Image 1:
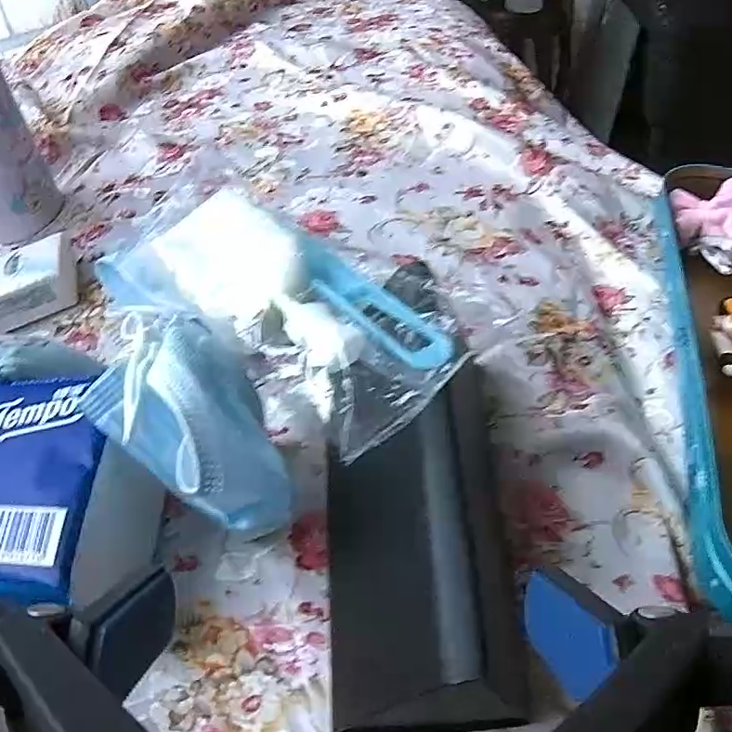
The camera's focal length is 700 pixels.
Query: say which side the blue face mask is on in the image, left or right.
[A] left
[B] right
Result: A
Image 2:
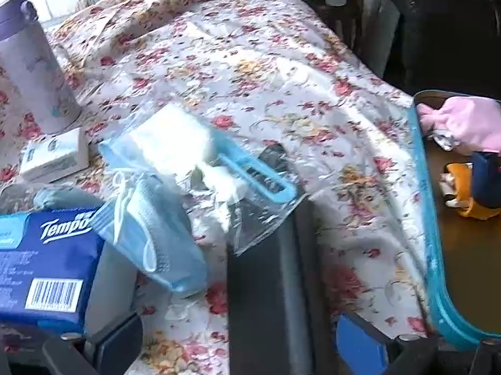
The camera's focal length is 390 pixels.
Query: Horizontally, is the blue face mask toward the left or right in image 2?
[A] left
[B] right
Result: A
